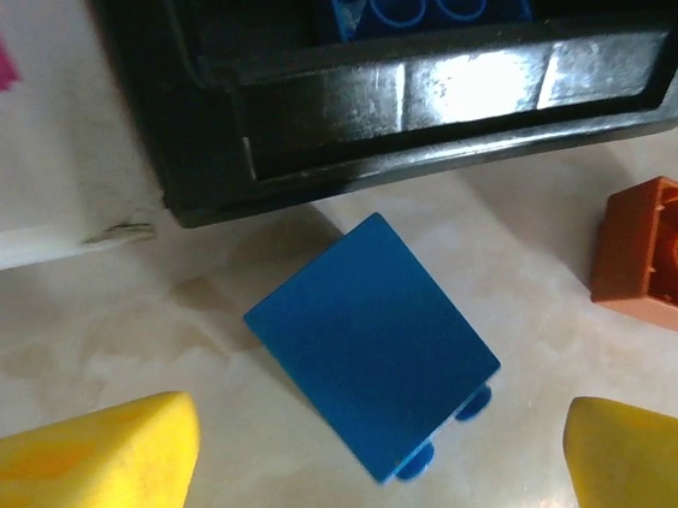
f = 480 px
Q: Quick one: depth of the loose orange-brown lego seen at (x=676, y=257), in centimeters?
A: 11.5 centimeters
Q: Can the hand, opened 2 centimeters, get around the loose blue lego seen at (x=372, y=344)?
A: no
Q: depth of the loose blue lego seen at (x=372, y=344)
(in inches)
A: 3.3 inches
